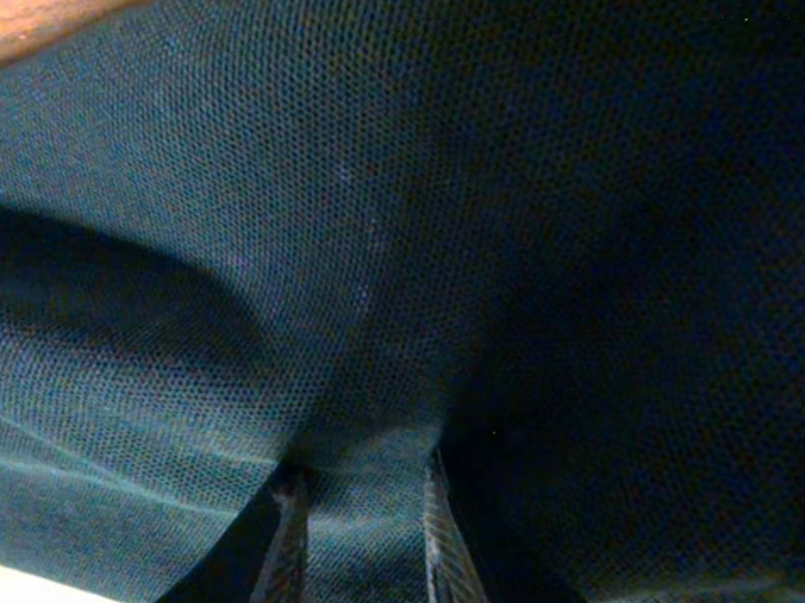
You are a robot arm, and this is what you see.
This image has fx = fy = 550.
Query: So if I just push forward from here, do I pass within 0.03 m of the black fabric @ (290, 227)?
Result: no
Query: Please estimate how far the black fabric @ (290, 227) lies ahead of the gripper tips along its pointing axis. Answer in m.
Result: 0.014
